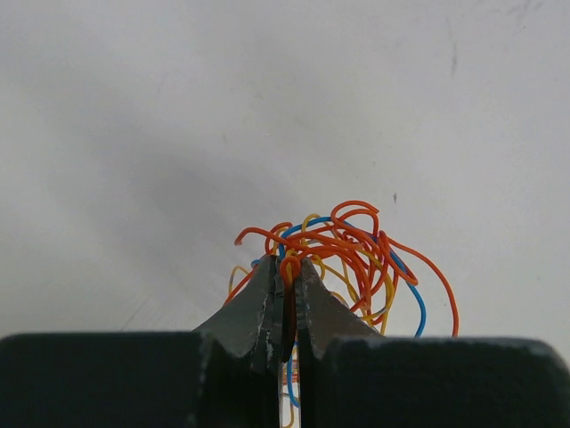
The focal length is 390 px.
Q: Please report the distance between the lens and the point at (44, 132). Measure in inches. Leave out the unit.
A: 10.4
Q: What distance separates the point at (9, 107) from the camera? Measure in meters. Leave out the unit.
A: 0.262
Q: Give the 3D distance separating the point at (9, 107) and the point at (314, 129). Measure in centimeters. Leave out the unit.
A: 20.5
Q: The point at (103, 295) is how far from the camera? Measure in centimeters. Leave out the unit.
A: 26.2
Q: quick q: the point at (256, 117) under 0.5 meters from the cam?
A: yes
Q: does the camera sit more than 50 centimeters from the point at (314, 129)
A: no
